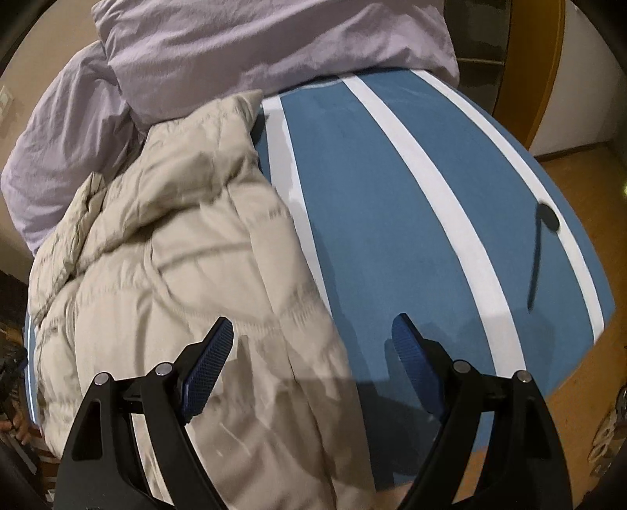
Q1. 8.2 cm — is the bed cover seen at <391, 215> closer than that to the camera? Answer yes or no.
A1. no

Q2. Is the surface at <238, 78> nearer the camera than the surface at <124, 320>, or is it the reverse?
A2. surface at <124, 320>

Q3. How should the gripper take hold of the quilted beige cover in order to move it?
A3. Pinch a loose fold or edge and lift gently.

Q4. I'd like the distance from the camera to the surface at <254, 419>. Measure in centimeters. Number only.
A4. 11.7

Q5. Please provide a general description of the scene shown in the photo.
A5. The photo shows a bed viewed through a wide-angle lens, with a blue and white striped sheet, lavender pillows and a quilted beige cover bunched over one side. Two black gripper fingers with dark blue pads extend into the view from the bottom. A brownish floor is visible beside the bed.

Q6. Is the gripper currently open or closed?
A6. It is open.

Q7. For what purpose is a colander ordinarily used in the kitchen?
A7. Draining liquid from food.

